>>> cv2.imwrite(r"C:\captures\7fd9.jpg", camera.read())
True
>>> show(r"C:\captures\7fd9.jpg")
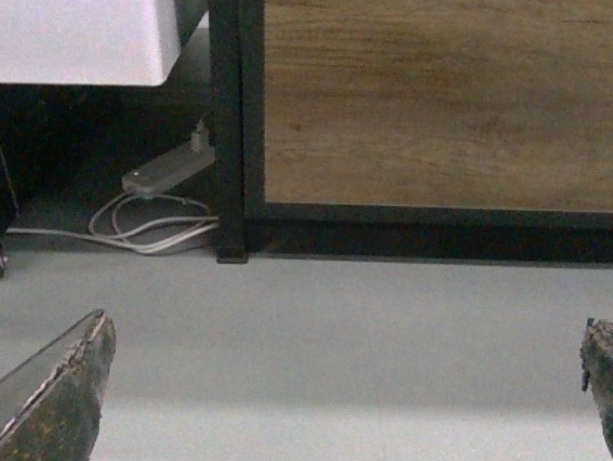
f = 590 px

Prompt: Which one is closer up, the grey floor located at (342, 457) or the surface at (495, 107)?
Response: The grey floor located at (342, 457), by the look of it.

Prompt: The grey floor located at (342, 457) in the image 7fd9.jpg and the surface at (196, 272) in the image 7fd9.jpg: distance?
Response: roughly 40.5 centimeters

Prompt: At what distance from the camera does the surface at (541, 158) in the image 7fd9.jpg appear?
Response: 88.4 centimeters.

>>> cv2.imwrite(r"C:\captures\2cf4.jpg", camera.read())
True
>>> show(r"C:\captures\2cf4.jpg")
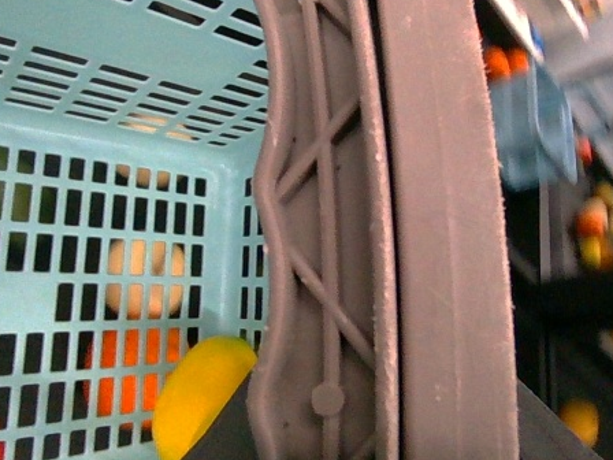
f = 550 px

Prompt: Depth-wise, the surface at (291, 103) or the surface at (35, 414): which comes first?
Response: The surface at (291, 103) is in front.

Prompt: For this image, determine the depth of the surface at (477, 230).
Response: It's about 6.9 centimeters away.

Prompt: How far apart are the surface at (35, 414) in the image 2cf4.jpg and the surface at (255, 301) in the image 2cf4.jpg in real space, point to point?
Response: My estimate is 13.3 centimeters.

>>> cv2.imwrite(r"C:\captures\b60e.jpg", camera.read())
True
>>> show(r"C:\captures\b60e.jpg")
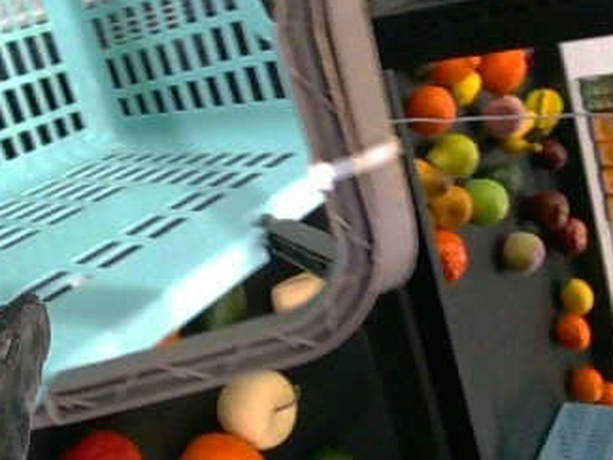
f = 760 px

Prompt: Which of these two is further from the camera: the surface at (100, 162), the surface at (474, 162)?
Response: The surface at (474, 162), it's more distant.

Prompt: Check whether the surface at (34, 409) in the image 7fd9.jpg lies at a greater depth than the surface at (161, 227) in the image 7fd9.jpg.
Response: nope

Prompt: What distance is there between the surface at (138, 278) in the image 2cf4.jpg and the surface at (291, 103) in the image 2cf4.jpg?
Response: It comes to 27.7 centimeters.

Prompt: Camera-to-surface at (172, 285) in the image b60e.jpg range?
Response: Roughly 28.5 centimeters from the viewpoint.

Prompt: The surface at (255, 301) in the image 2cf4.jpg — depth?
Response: Looks like 35.0 centimeters.

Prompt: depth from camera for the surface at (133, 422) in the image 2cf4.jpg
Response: It's 32.6 centimeters away.

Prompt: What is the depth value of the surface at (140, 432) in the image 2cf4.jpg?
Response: 32.9 centimeters, roughly.

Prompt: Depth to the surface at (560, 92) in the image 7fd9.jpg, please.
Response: About 82.6 centimeters from the camera.

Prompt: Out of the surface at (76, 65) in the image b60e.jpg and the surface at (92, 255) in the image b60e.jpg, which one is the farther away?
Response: That's the surface at (76, 65) in the image b60e.jpg.

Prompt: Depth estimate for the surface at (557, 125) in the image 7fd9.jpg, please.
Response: It's 85.4 centimeters away.

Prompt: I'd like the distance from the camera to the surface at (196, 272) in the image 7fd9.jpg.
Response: 99.1 centimeters from the camera.

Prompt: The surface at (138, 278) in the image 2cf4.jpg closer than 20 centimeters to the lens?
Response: nope

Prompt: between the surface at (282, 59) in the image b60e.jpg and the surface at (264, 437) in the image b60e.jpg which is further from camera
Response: The surface at (264, 437) in the image b60e.jpg.

